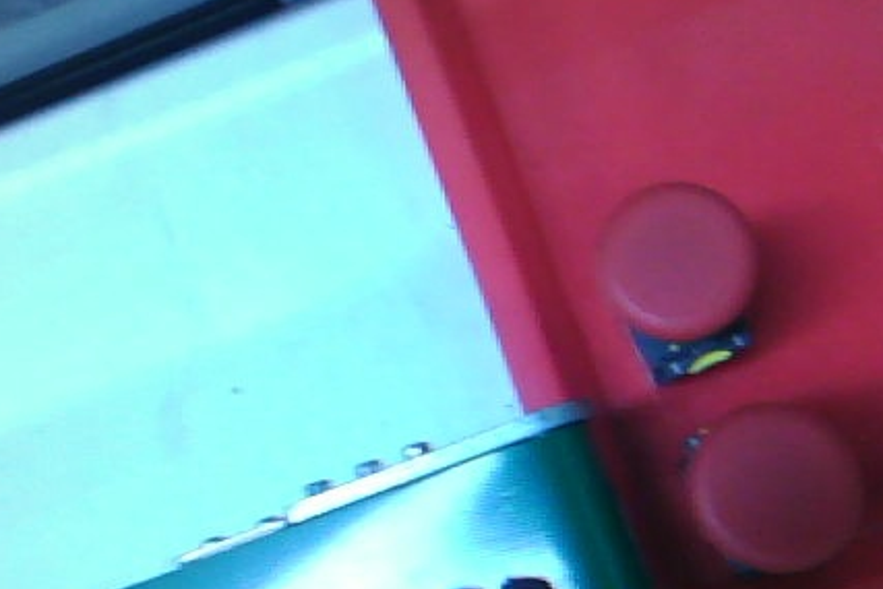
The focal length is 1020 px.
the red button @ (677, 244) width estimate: 1.4 in
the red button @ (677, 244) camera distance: 9.5 in
